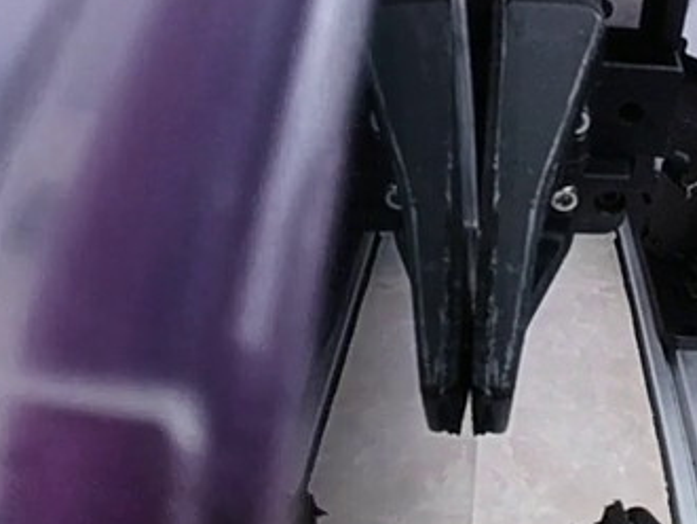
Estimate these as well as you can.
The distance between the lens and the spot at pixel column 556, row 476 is 14.1 in.
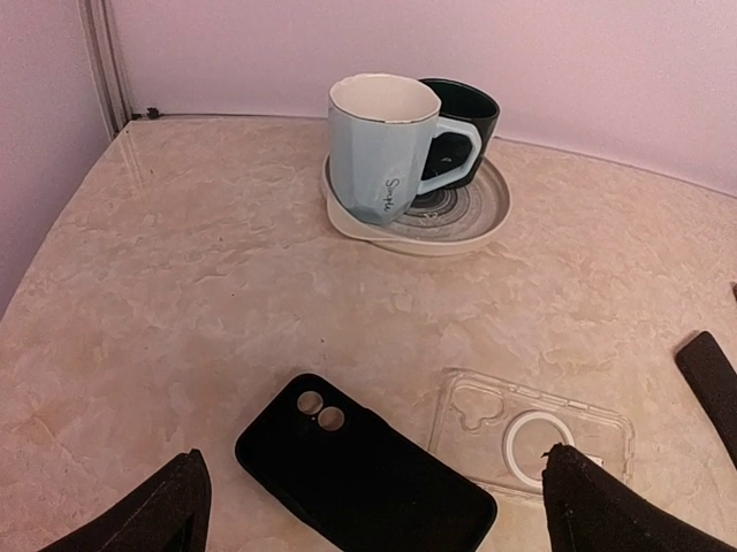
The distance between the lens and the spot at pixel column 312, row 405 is 9.8 in.
